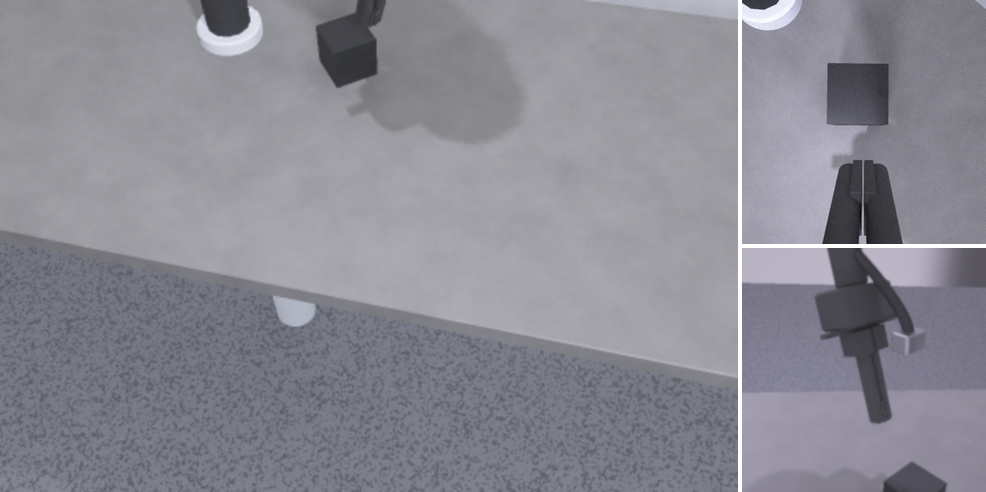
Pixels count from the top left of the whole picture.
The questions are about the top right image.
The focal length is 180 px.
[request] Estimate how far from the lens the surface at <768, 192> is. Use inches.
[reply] 9.1 in
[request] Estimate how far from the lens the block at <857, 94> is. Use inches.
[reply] 7.0 in
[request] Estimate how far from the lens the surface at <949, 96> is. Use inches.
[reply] 9.4 in
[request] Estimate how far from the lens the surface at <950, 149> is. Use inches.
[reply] 9.3 in
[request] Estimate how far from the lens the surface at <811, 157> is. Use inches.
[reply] 9.2 in
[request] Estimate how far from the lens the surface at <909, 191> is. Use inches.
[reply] 9.2 in
